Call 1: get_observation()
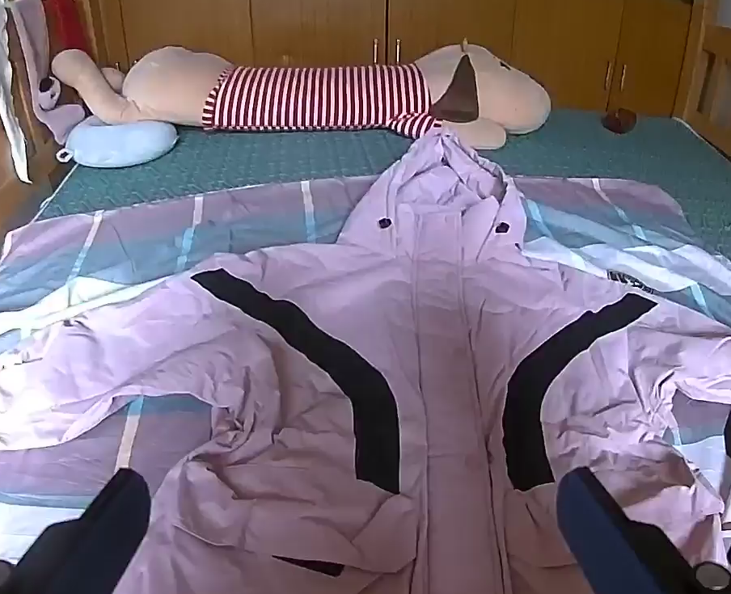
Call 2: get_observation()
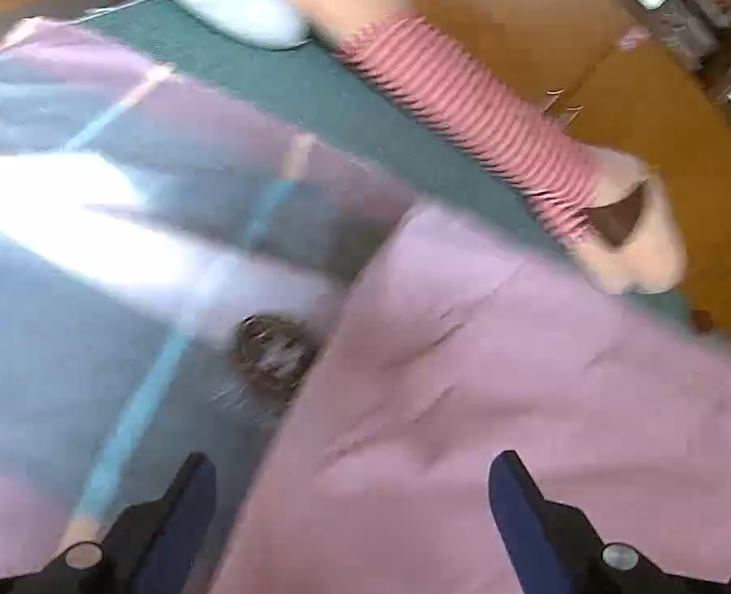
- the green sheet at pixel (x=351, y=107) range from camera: 72.6 centimetres
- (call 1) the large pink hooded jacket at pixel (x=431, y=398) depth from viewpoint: 49.6 centimetres
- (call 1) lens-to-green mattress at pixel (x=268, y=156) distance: 101.9 centimetres
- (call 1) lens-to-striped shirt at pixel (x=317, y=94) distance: 106.3 centimetres
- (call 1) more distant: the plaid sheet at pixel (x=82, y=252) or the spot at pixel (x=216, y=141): the spot at pixel (x=216, y=141)
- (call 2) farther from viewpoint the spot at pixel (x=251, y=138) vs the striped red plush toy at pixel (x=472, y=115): the striped red plush toy at pixel (x=472, y=115)
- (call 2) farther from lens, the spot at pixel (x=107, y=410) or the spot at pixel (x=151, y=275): the spot at pixel (x=151, y=275)
